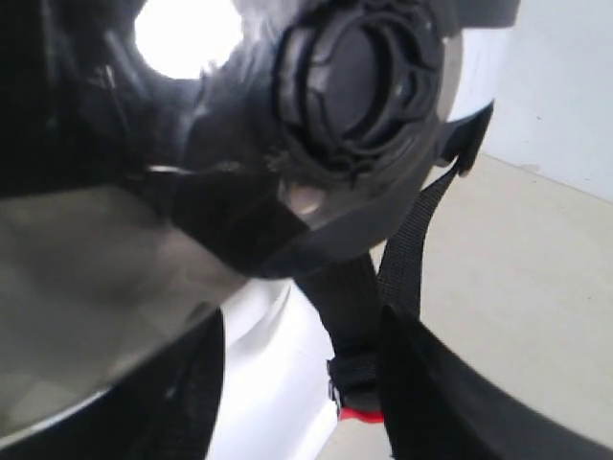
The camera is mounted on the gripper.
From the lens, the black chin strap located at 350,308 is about 145 millimetres away.
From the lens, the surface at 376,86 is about 80 millimetres away.
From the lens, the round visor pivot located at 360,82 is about 78 millimetres away.
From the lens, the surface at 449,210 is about 524 millimetres away.
